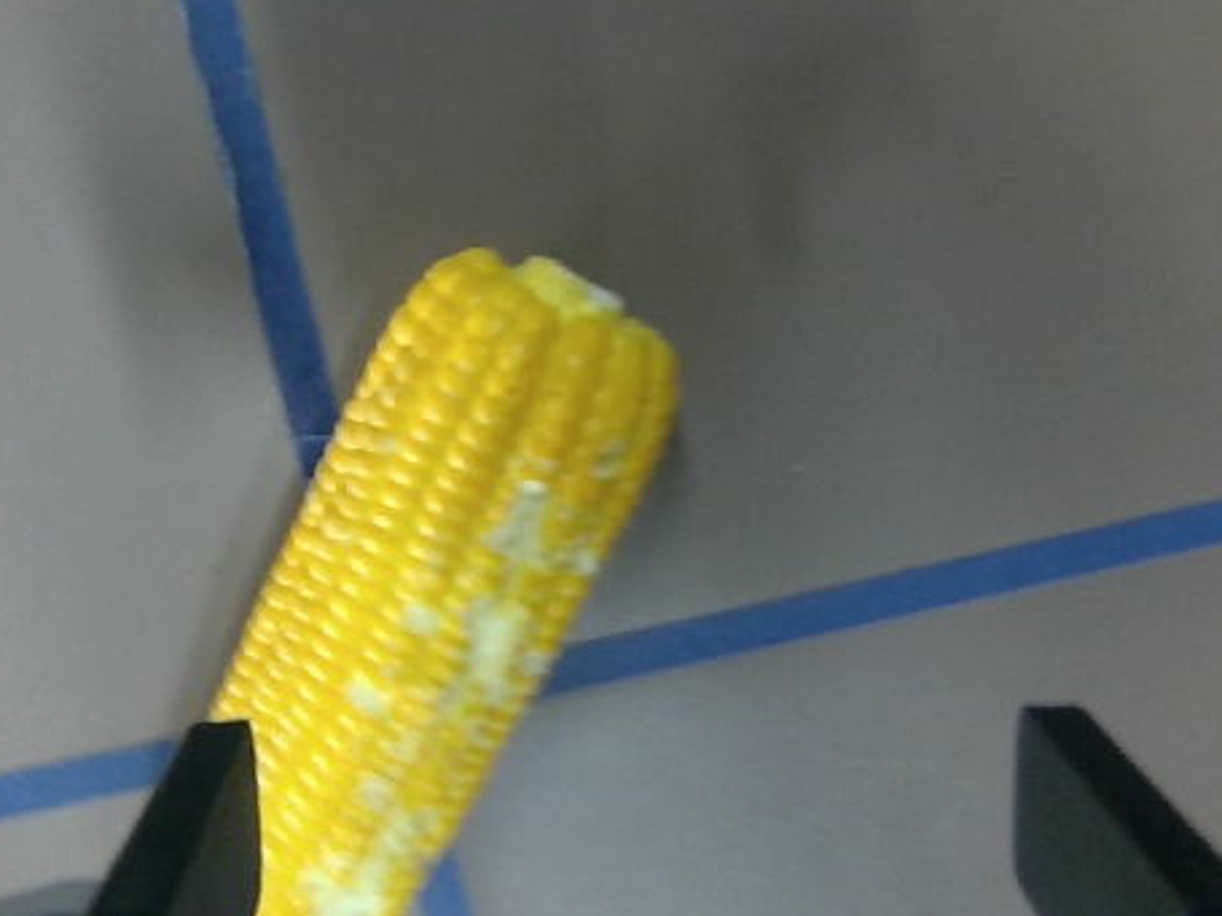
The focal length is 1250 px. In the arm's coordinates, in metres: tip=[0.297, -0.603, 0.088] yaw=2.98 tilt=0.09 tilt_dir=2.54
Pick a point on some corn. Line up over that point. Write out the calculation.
Corn: pixel (503, 431)
Spot straight below the gripper: (579, 583)
Error right in the picture ≈ -0.013 m
Error up in the picture ≈ 0.029 m
Picture right, in the arm's axes = (cos(yaw), sin(yaw)) = (cos(2.98), sin(2.98)) = (-0.987, 0.161)
Picture up, in the arm's axes = (-sin(yaw), cos(yaw)) = (-0.161, -0.987)
Move = error right × picture right + error up × picture up = -0.013 × (-0.987, 0.161) + 0.029 × (-0.161, -0.987) = (0.008, -0.031) m
Target = tip + move = (0.297, -0.603) + (0.008, -0.031) = (0.305, -0.634) m
Distance to move = √(0.008² + (-0.031)²) = 0.032 m
Already lined up (within 0.02 m)? 0.032 ≥ 0.02, so no
